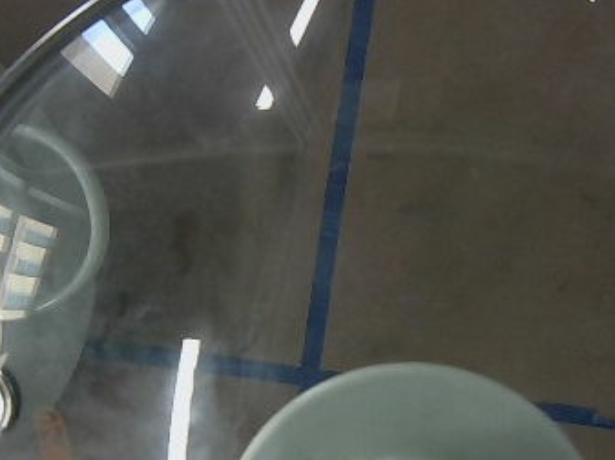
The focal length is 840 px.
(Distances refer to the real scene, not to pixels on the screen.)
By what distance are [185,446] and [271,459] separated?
0.235 ft

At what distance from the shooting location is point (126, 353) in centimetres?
21.6

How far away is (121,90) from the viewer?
0.206m

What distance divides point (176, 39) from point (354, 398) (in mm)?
100

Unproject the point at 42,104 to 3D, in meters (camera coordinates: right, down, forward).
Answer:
(-0.062, -0.029, 0.202)

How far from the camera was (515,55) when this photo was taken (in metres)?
0.203

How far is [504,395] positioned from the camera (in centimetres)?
14.9

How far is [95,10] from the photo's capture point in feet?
0.648

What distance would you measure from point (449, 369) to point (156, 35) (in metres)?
0.107

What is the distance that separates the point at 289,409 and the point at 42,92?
10.0 centimetres

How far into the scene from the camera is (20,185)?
0.674 ft

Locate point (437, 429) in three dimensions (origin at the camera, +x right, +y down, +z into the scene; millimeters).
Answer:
(23, 36, 149)

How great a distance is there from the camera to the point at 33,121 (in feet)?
0.665

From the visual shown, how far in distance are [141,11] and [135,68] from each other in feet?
0.043

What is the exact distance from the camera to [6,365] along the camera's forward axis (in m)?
0.208

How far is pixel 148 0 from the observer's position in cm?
19.9

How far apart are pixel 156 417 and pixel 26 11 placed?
28.3cm

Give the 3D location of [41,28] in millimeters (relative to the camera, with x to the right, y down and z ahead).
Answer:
(-132, -100, 431)
